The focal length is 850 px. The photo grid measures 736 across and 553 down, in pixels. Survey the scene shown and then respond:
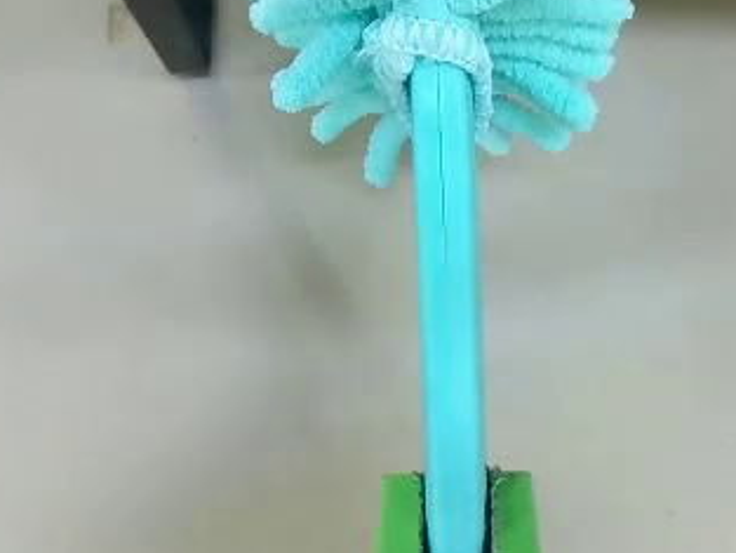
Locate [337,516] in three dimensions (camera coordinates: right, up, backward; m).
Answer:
(-0.009, -0.069, -0.238)

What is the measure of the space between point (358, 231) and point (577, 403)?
0.265 feet

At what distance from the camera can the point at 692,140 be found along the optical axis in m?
0.248

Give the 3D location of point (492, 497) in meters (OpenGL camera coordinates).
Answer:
(0.019, -0.035, -0.131)

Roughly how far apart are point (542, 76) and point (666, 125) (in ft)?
0.401

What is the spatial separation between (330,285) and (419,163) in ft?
0.374

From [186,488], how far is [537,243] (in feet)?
0.405

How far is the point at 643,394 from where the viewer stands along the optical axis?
0.244 meters

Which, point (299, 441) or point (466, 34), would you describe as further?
point (299, 441)

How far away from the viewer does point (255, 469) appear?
0.238 m

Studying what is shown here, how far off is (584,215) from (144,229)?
0.128m

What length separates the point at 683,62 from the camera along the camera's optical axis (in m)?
0.250

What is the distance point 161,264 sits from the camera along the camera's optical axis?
239mm

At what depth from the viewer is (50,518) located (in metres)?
0.234

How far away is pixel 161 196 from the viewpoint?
0.240 m

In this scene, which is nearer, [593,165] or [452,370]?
[452,370]

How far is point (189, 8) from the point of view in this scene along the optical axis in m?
0.241

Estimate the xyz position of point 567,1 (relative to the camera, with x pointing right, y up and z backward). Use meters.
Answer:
(0.033, 0.046, -0.134)

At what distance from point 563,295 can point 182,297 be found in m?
0.110

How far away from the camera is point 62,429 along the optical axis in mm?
236
